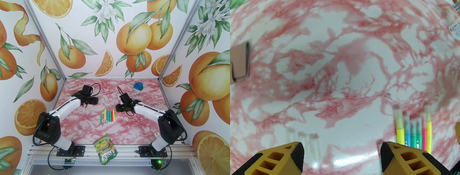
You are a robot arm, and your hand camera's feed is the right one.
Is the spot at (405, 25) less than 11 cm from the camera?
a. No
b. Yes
a
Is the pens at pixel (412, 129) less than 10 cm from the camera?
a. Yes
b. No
b
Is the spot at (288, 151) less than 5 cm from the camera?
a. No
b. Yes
a
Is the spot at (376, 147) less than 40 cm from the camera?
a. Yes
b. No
a
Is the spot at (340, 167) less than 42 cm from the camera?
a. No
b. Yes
b
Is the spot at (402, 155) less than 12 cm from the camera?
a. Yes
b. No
a
